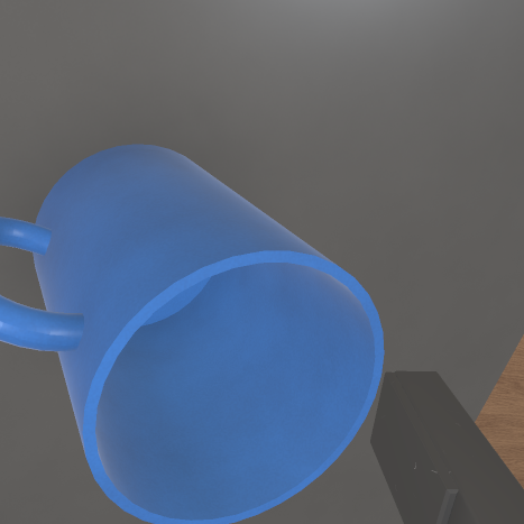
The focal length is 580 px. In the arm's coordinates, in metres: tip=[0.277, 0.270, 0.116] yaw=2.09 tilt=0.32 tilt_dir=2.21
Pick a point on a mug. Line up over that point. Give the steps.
Mug: at (207, 359)
Where the gripper would land: (70, 210)
Error right in the image ~ 0.045 m
Error up in the image ~ -0.054 m
Image right, in the arm's axes = (cos(yaw), sin(yaw)) = (cos(2.09), sin(2.09)) = (-0.496, 0.868)
Image up, in the arm's axes = (-sin(yaw), cos(yaw)) = (-0.868, -0.496)
Move = error right * image right + error up * image up = 0.045 * (-0.496, 0.868) + (-0.054) * (-0.868, -0.496) = (0.025, 0.066) m
Goal = tip + move = (0.277, 0.270) + (0.025, 0.066) = (0.302, 0.336) m
Length of the move = sqrt(0.025**2 + 0.066**2) = 0.071 m
Lined up already (within 0.02 m)? 0.071 >= 0.02, so no
